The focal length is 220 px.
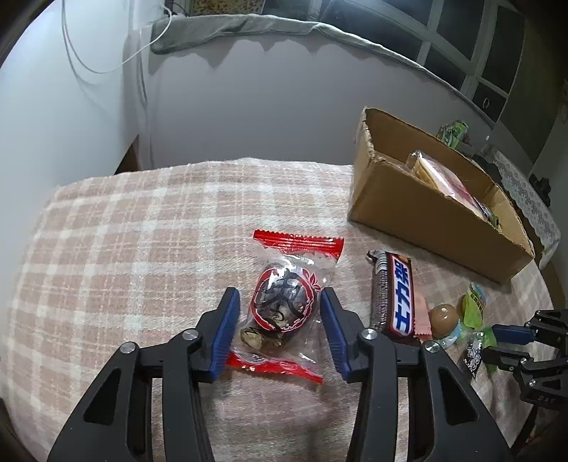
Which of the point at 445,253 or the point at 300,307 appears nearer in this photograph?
the point at 300,307

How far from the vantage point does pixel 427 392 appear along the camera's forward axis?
0.148 feet

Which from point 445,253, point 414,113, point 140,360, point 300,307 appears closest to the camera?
point 140,360

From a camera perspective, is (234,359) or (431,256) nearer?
(234,359)

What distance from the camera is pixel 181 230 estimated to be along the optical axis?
0.152 metres

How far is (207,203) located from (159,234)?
48 millimetres

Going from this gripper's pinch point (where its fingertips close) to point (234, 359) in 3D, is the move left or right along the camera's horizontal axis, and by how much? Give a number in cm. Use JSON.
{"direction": "left", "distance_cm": 2.3}

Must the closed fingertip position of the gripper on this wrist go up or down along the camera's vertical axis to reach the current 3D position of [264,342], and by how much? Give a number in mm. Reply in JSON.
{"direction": "down", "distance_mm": 18}

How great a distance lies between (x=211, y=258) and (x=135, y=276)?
57 mm

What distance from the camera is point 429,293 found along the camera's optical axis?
151 mm

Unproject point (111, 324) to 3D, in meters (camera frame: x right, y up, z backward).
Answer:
(-0.107, -0.056, -0.100)

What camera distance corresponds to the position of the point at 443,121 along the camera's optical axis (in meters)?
0.631

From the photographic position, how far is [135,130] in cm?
46.0

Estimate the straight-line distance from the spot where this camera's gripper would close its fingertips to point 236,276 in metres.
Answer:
0.030

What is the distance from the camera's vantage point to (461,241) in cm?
15.0

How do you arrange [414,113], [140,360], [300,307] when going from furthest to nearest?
[414,113]
[300,307]
[140,360]

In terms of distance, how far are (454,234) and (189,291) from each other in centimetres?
21.5

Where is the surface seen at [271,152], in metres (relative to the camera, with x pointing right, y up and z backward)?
(-0.027, 0.265, -0.657)

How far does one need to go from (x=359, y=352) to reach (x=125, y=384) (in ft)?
0.276

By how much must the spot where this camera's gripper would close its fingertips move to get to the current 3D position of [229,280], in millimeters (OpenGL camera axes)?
(-32, 6, -5)

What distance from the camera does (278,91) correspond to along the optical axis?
1.650 ft

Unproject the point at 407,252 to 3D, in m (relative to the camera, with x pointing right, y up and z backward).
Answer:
(0.115, -0.015, -0.174)

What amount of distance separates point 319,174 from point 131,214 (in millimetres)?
187

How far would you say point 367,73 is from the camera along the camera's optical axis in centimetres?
48.0

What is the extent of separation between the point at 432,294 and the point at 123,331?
0.233m

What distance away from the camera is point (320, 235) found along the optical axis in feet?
0.559

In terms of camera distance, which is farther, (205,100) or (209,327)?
(205,100)
